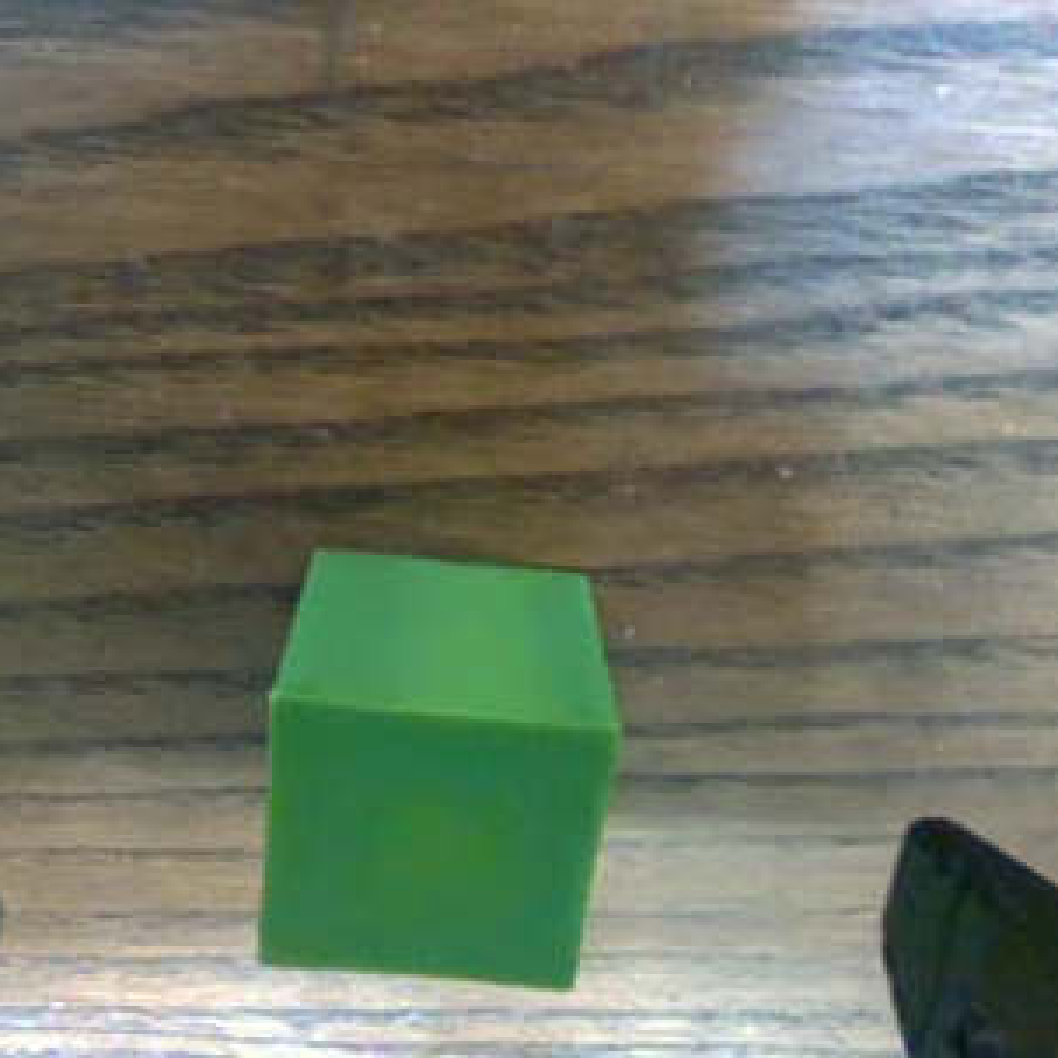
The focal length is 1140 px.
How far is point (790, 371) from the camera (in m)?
0.099
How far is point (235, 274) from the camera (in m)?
0.097
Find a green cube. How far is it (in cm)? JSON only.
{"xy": [445, 707], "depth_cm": 8.4}
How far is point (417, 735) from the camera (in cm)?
8.3
